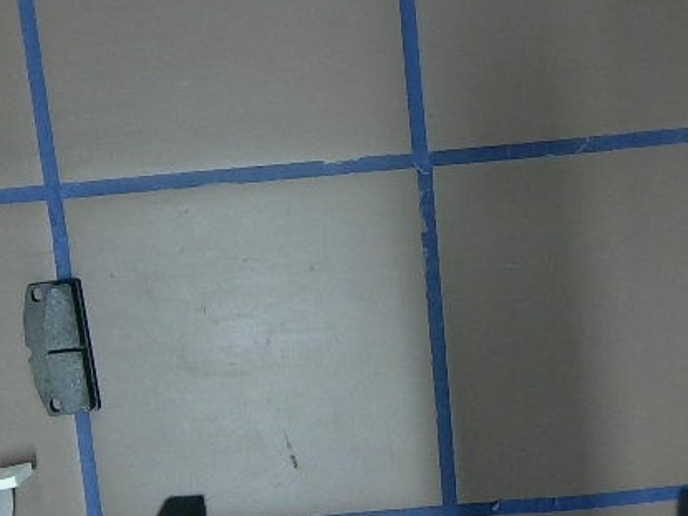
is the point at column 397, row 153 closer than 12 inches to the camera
no

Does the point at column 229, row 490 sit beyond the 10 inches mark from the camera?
yes

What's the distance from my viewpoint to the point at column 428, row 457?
20.5 inches

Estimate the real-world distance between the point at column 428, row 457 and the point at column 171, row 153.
10.4 inches

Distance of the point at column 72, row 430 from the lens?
20.8 inches

